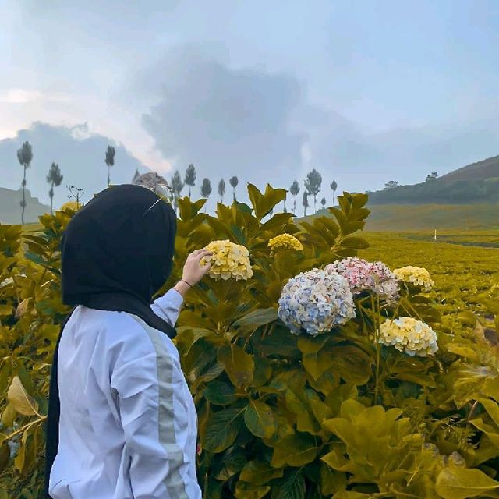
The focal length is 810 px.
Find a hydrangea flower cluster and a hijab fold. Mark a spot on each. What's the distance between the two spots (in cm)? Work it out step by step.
Hydrangea flower cluster: pixel (316, 302), depth ≈ 189.5 cm
Hijab fold: pixel (112, 269), depth ≈ 168.9 cm
Difference across the image ≈ 45.1 cm
Depth difference = 189.5 − 168.9 = 20.6 cm
Straight-line distance = √(difference across the image² + depth difference²) = √(45.1² + 20.6²) = 49.6 cm
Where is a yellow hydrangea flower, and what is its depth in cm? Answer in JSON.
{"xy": [408, 336], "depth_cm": 196.7}
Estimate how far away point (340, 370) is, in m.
1.957
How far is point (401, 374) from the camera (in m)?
2.038
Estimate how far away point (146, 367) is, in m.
1.597
